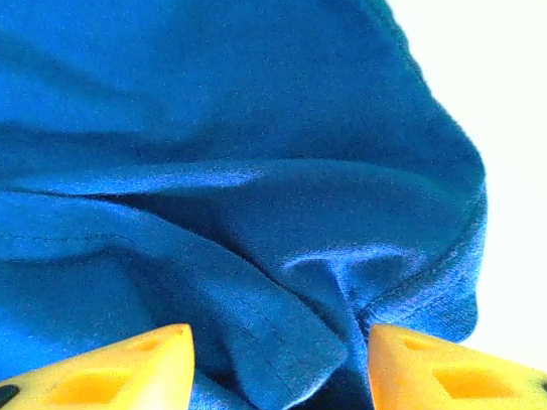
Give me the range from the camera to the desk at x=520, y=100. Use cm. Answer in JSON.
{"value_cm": 12.3}
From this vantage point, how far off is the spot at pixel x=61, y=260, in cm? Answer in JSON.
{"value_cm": 12.2}
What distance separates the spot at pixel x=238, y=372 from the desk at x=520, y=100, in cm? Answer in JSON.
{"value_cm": 12.3}
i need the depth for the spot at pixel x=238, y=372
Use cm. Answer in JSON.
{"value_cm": 12.1}
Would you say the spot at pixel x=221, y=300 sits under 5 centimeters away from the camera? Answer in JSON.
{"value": false}
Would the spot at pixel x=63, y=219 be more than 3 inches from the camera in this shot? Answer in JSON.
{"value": true}
